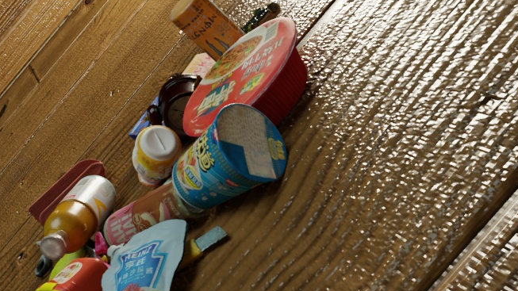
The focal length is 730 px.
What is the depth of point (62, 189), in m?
1.194
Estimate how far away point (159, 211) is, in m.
0.886
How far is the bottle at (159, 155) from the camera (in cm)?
100.7
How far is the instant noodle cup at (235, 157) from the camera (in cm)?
82.7
